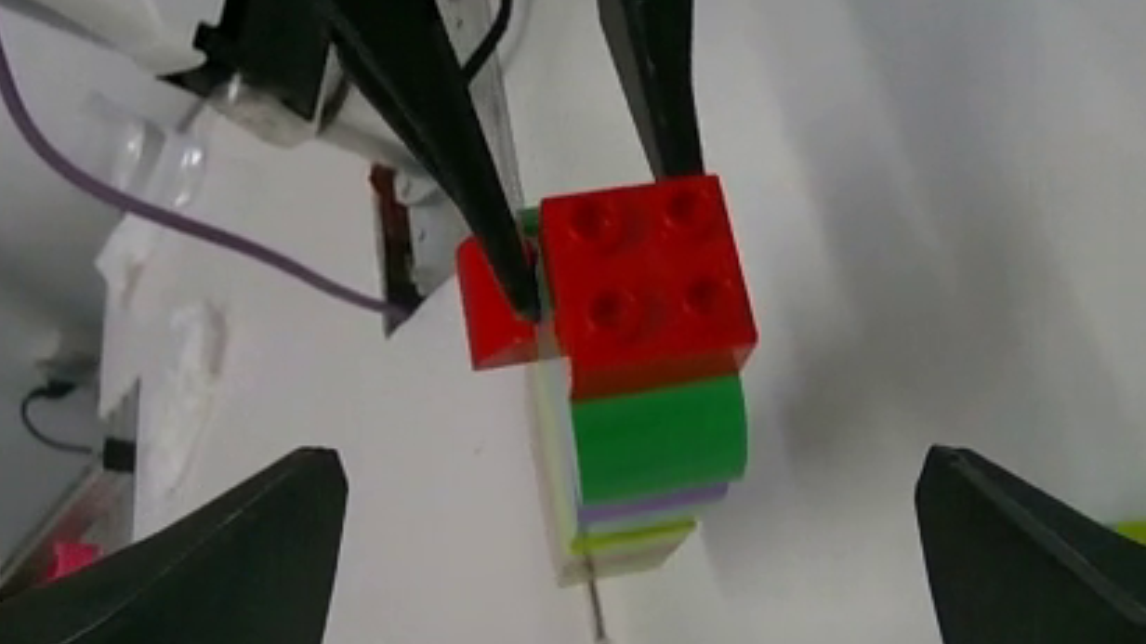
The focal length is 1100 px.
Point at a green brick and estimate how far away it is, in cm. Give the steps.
Position in the image: (656, 441)
Edges: (579, 454), (746, 425)
Size in pixels = sqrt((746 - 579)^2 + (454 - 425)^2) = 169 px
Actual size: about 3.0 cm
Depth = focal length * actual size / size in pixels = 1100 * 3.0 / 169 = 19.5 cm
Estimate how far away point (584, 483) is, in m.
0.200
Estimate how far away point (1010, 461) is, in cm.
33.7
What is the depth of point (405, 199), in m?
0.643
